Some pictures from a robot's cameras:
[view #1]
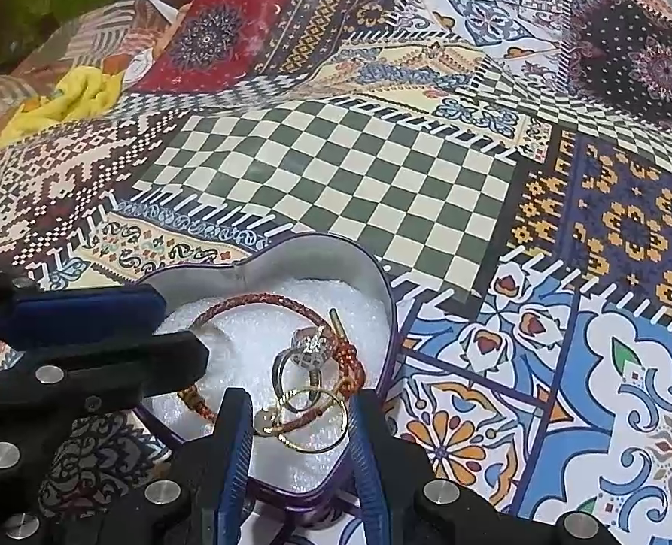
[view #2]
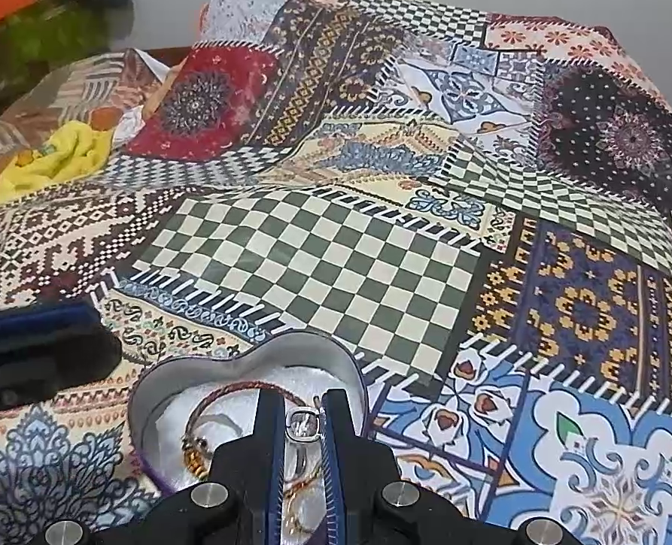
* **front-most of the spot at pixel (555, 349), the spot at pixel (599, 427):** spot at pixel (599, 427)
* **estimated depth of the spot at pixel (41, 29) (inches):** 46.8
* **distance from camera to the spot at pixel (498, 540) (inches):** 2.7
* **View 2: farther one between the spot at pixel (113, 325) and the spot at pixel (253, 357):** spot at pixel (113, 325)
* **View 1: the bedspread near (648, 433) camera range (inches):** 5.8
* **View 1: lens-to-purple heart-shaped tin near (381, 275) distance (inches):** 6.5
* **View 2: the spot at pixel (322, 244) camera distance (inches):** 11.2
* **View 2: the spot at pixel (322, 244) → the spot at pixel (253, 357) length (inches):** 4.1
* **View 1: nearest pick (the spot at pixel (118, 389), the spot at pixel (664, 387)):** spot at pixel (118, 389)
